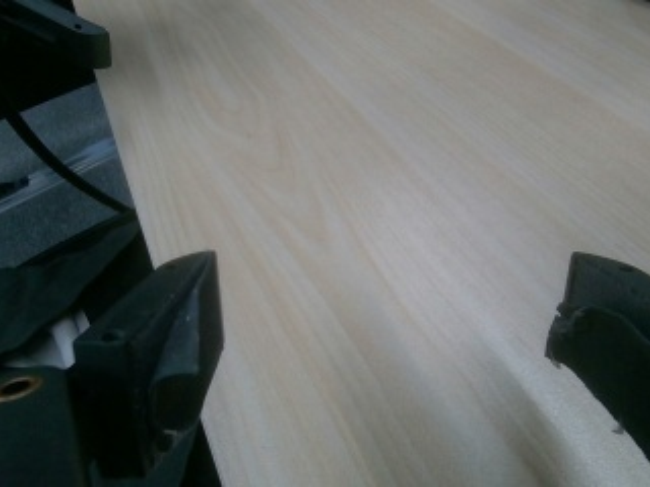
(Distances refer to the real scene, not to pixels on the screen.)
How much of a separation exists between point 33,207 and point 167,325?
4.504ft

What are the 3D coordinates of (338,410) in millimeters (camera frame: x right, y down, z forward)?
(4, 49, 128)

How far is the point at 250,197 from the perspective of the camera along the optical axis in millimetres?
188

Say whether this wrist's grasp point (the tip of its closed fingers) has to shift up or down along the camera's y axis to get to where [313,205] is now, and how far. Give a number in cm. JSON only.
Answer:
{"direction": "up", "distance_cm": 2.4}

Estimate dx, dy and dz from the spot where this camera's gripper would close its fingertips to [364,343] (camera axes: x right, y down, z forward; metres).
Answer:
(-0.002, 0.023, 0.027)

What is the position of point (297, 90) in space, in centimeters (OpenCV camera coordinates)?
(-1.4, -7.8, 22.5)

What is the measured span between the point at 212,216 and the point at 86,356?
0.416ft

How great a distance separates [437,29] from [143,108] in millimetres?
164

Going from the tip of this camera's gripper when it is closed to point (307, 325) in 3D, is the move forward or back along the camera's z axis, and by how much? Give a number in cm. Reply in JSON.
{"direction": "forward", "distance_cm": 3.5}

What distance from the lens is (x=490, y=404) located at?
120 millimetres

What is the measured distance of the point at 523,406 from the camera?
11.8 cm

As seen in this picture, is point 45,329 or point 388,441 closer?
point 388,441

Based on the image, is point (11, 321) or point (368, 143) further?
point (11, 321)

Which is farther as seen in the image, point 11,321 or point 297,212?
point 11,321

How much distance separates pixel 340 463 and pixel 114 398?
76mm

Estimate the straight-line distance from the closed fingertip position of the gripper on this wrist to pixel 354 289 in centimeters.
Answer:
4.0

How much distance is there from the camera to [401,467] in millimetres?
116

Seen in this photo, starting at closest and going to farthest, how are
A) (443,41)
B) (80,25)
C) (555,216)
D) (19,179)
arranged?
1. (555,216)
2. (80,25)
3. (443,41)
4. (19,179)

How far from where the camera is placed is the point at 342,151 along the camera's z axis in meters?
0.192

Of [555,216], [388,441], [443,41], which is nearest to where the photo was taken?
[388,441]

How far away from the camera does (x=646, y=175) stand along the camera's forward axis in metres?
0.151

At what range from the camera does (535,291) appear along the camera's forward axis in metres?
0.136

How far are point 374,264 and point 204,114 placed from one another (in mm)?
132

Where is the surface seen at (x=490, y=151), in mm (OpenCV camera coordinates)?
(66, -37, 173)

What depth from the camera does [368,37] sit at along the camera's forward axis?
0.786 feet

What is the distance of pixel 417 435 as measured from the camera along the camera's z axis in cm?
12.0

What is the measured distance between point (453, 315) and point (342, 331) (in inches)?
1.42
